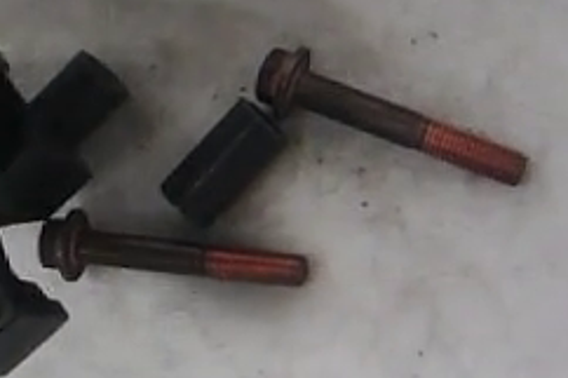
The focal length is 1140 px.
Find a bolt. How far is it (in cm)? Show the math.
Location: (292, 88)
Edges: (259, 72), (511, 148)
Span in pixels = sqrt((511 - 259)^2 + (148 - 72)^2) = 263 px
Actual span ≈ 6.9 cm
Distance = focal length * actual span / span in pixels = 1140 * 6.9 / 263 = 29.9 cm
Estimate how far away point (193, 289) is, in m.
0.322
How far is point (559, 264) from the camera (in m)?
0.299
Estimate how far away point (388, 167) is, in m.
0.309
